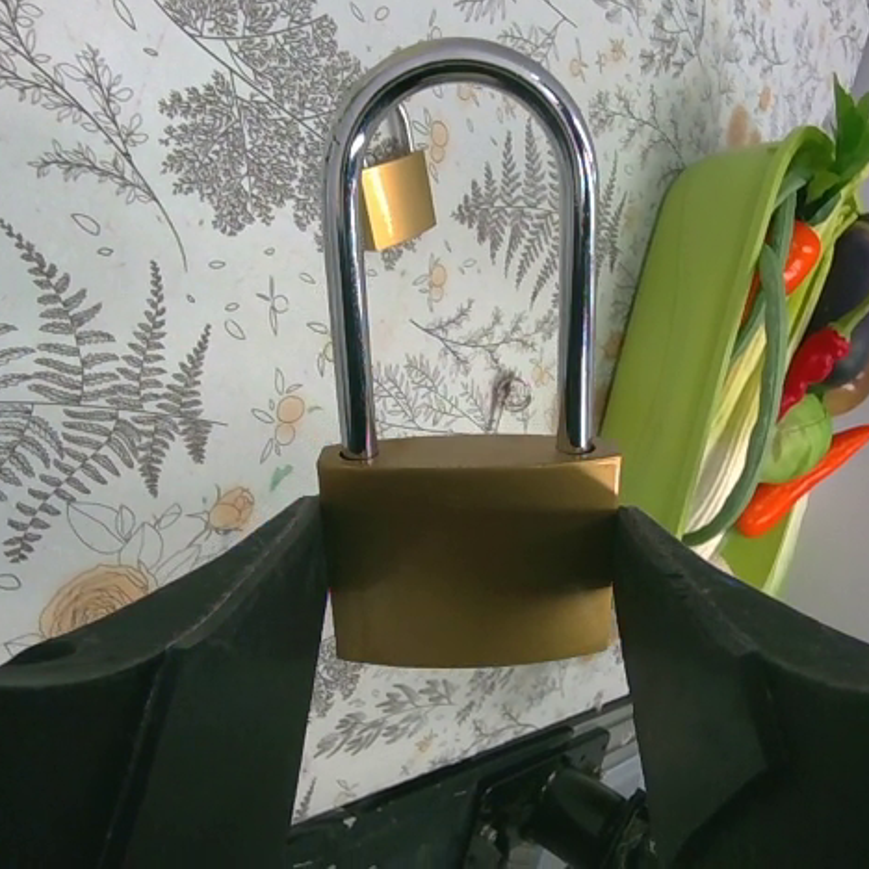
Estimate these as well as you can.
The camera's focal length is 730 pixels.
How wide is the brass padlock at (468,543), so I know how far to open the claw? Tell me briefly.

Close to 48 mm.

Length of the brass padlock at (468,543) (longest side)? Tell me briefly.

I'd say 115 mm.

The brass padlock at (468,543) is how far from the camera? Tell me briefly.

The depth is 138 mm.

